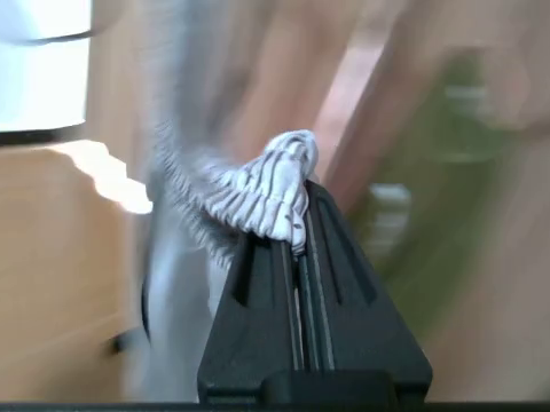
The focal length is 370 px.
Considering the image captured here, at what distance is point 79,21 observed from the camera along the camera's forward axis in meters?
1.100

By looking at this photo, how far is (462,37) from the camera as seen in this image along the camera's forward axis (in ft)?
1.890

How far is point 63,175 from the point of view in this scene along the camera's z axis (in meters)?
1.502

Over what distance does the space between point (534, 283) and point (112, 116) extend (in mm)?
1175

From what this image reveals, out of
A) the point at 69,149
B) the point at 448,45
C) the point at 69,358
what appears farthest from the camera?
the point at 69,149

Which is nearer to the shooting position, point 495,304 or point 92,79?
point 495,304

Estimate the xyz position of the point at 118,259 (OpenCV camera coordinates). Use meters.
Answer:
(-0.535, 0.183, 1.256)

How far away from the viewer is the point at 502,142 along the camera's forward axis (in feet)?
1.946

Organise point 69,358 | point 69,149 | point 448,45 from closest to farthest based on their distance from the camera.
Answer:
point 448,45 < point 69,358 < point 69,149

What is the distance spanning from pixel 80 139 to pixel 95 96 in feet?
0.753

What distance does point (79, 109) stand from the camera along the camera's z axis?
1276 mm

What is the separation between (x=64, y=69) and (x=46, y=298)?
762mm

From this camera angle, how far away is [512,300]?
2.153ft

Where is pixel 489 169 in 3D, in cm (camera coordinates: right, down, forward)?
(34.8, -5.8, 61.1)

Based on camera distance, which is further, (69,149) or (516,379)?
(69,149)

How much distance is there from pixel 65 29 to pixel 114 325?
37.04 inches

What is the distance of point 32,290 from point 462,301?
113.8 cm

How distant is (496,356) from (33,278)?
1222 millimetres

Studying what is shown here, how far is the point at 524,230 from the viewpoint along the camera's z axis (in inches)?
24.20

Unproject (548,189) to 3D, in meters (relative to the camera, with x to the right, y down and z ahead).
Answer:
(0.420, -0.026, 0.581)

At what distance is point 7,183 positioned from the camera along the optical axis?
139.2 centimetres

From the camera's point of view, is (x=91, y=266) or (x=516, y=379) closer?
(x=516, y=379)

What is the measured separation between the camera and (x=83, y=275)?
3.818 feet
